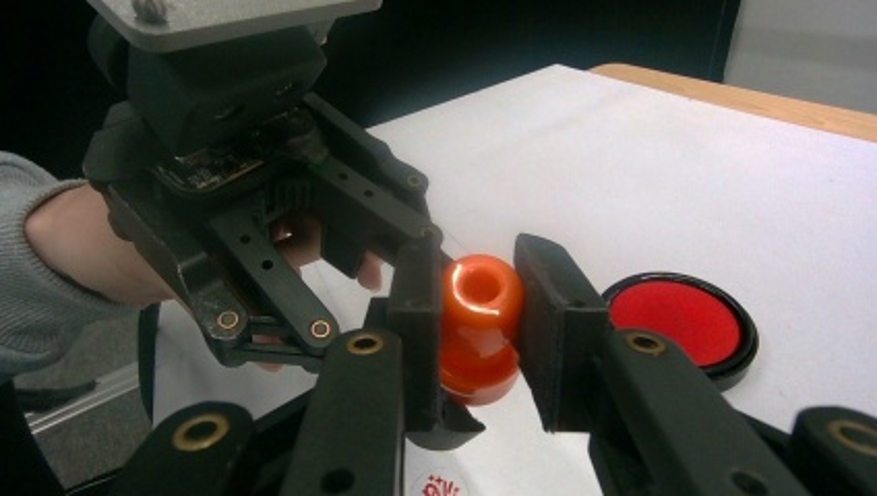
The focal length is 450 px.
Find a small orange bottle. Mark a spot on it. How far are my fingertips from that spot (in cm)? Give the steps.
Where the fingertips would meet: pixel (472, 282), depth ≈ 11.2 cm
Small orange bottle: pixel (482, 286), depth ≈ 9.4 cm
Ahead = object depth − fingertip depth = 9.4 − 11.2 = -1.8 cm
Right of the fingertips ≈ 0.1 cm
Down from the fingertips ≈ 0.0 cm
Total distance = √(ahead² + right² + down²) = √((-1.8)² + 0.1² + 0.0²) = 1.8 cm
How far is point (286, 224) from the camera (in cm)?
16.6
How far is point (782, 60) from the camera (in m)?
1.42
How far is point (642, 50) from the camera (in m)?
1.05
